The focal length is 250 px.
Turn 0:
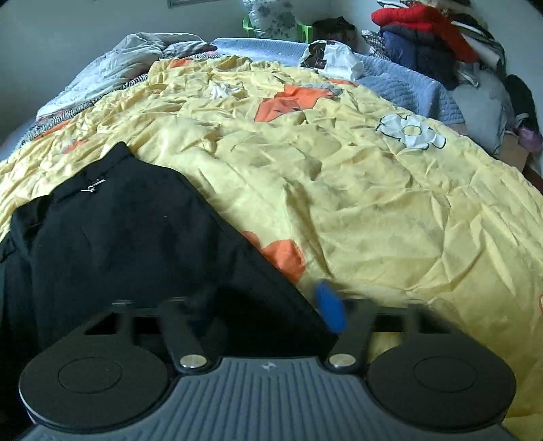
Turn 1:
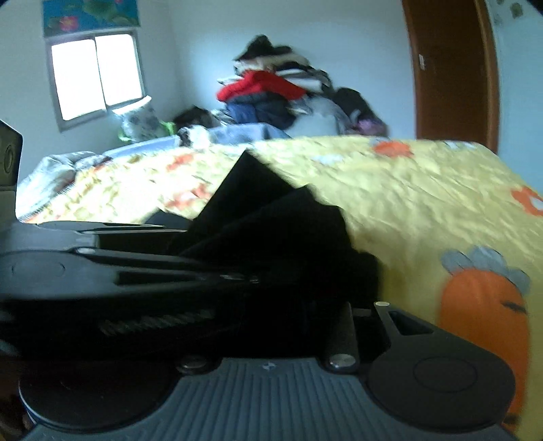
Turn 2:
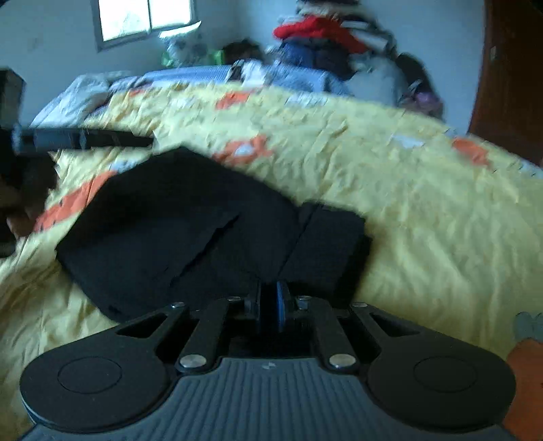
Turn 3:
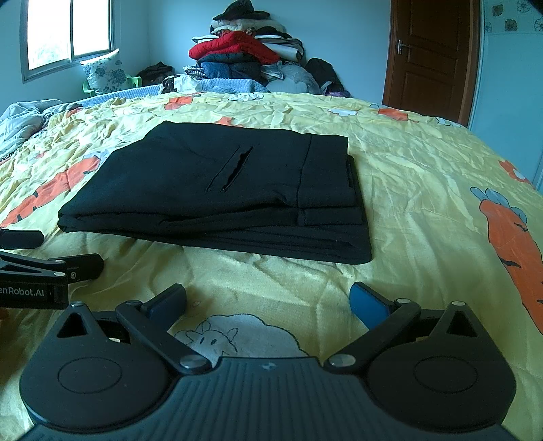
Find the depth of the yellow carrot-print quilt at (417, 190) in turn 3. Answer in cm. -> 23.6
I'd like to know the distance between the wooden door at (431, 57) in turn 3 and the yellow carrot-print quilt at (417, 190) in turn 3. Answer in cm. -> 232.3
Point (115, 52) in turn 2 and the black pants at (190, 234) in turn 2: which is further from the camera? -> point (115, 52) in turn 2
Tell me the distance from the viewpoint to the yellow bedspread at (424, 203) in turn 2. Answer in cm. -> 25.0
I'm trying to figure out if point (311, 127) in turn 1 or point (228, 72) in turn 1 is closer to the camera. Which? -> point (311, 127) in turn 1
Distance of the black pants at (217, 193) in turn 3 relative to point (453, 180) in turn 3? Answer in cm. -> 27.7
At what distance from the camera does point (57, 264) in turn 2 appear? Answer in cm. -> 21.1
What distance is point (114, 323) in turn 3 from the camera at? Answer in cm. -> 7.6
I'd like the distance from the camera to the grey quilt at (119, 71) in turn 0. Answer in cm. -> 70.7
